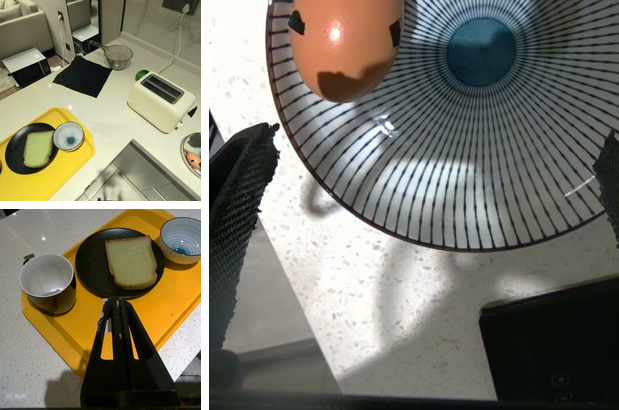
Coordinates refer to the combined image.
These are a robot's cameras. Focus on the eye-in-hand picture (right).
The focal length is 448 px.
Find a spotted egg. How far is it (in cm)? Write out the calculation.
Location: (345, 17)
Endpoints: (290, 14), (400, 28)
Apparent span = √((400 - 290)² + (28 - 14)²) = 111 px
Real span ≈ 3.9 cm
Depth = focal length × real span / apparent span = 448 × 3.9 / 111 = 15.7 cm
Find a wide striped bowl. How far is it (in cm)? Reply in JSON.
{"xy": [503, 198], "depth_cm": 22.0}
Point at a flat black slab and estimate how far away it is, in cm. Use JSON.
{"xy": [572, 336], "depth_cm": 26.6}
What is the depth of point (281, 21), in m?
0.17
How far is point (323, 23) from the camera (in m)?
0.15
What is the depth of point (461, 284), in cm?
26.6
